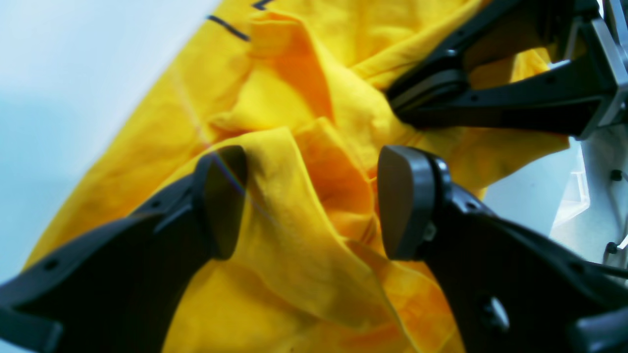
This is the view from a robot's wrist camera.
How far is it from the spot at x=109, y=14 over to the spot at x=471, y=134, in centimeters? 19.9 centimeters
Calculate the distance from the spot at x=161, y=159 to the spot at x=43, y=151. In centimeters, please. 5.2 centimeters
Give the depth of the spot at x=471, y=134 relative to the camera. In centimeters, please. 15.2 centimeters
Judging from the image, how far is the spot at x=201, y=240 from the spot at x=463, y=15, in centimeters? 17.5 centimeters
